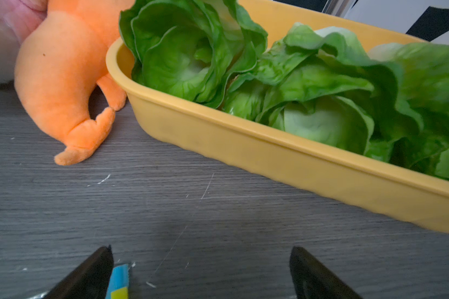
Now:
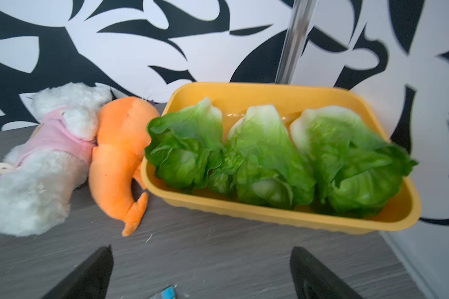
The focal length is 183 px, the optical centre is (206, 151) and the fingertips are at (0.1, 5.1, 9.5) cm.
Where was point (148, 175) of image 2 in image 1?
[119, 66]
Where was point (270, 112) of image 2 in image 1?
[333, 29]
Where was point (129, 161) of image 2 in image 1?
[94, 49]
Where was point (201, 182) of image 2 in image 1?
[210, 101]
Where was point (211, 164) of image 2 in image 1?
[236, 67]
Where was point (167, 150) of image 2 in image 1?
[163, 18]
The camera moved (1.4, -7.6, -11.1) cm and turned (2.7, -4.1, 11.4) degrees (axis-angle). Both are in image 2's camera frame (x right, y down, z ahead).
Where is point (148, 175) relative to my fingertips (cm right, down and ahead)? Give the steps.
In image 1: (119, 66)
Lens distortion: small
With the camera's turn undone = (119, 66) rotated by (-2.7, 4.1, -11.4) degrees = (123, 95)
Parallax in y = 95 - 175 = -80 px
Pixels from centre = 95 - 151 = -56 px
Depth = (focal length * move down - pixels from centre * move ahead) / parallax = (183 * (-7.6) - (-56) * (-11.1)) / (-80) = (-1390.8 - 621.6) / (-80) = -2012.4 / (-80) = 25.2 cm
Right of the camera ≈ -7.9 cm
Down from the camera ≈ 3.1 cm
Offset = (right, down, depth) - fingertips = (-7.9, 3.1, 25.2) - (0.1, 5.1, 9.5) = (-8.0, -2.0, 15.7) cm
Is that point where the fingertips would close? no
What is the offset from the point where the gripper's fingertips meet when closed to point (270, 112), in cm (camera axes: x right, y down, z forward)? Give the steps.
In image 1: (333, 29)
Lens distortion: small
With the camera's turn undone = (333, 29) rotated by (-2.7, 4.1, -11.4) degrees = (322, 12)
Parallax in y = 12 - 112 = -100 px
Pixels from centre = 12 - 151 = -139 px
Depth = (focal length * move down - pixels from centre * move ahead) / parallax = (183 * (-7.6) - (-139) * (-11.1)) / (-100) = (-1390.8 - 1542.9) / (-100) = -2933.7 / (-100) = 29.3 cm
Right of the camera ≈ 10.3 cm
Down from the camera ≈ -5.9 cm
Offset = (right, down, depth) - fingertips = (10.3, -5.9, 29.3) - (0.1, 5.1, 9.5) = (10.2, -11.0, 19.8) cm
Is that point where the fingertips would close? no
